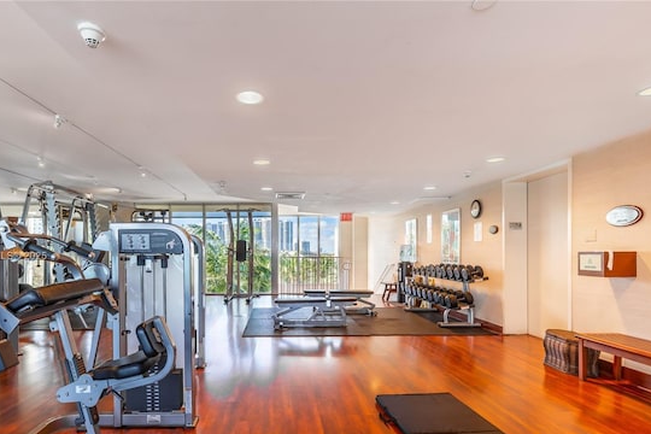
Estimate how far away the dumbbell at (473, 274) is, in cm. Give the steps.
Endpoints: (459, 277), (487, 277)
Real size ≈ 45.8 cm
Size in the image = 487 - 459 = 28 px
Focal length ≈ 360 px
Depth = focal length × real size / size in the image = 360 × 45.8 / 28 = 588.9 cm
